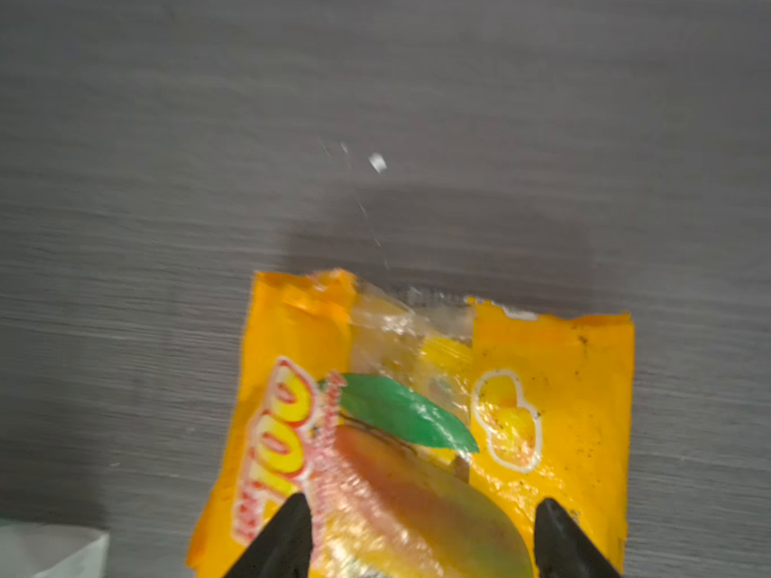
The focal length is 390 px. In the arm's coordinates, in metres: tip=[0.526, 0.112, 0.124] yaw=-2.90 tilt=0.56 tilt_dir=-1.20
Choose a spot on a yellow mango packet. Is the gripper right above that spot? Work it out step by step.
Yellow mango packet: at (550, 377)
Where the gripper would land: (428, 451)
Error right in the picture ≈ 0.045 m
Error up in the picture ≈ 0.026 m
Picture right, in the arm's axes = (cos(yaw), sin(yaw)) = (cos(-2.90), sin(-2.90)) = (-0.971, -0.239)
Picture up, in the arm's axes = (-sin(yaw), cos(yaw)) = (0.239, -0.971)
Move = error right × picture right + error up × picture up = 0.045 × (-0.971, -0.239) + 0.026 × (0.239, -0.971) = (-0.037, -0.036) m
Target = tip + move = (0.526, 0.112) + (-0.037, -0.036) = (0.489, 0.076) m
Length of the move = √((-0.037)² + (-0.036)²) = 0.052 m
Lined up (within 0.02 m)? 0.052 ≥ 0.02, so no
